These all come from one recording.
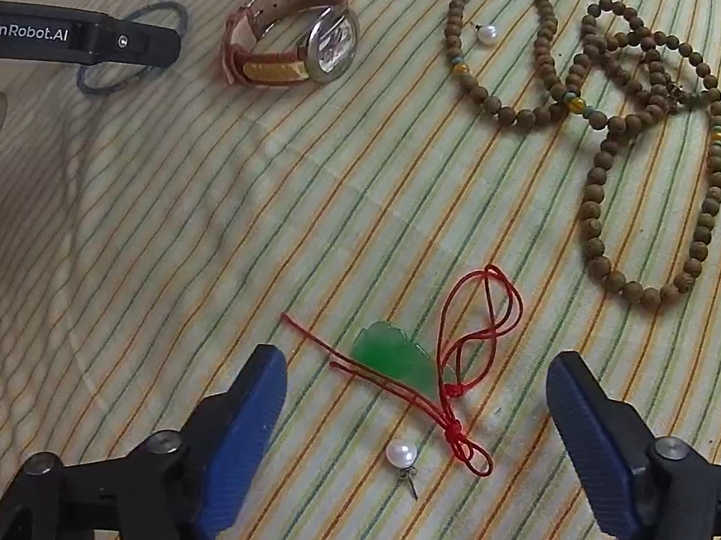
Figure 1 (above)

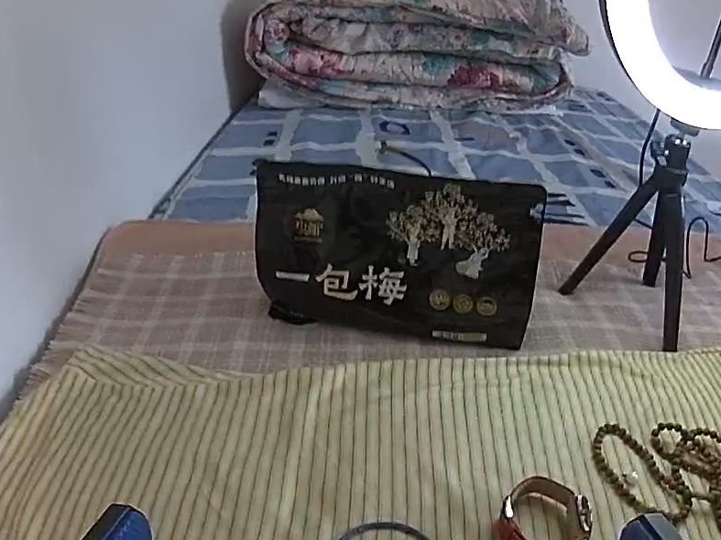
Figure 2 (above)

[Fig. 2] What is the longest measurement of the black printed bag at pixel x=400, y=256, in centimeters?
23.5 centimetres
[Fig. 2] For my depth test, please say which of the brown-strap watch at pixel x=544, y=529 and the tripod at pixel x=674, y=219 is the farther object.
The tripod
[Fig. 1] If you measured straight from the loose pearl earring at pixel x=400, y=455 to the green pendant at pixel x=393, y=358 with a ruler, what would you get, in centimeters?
2.8 centimetres
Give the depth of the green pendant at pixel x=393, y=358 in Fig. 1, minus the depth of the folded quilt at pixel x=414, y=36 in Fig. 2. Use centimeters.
-92.6 centimetres
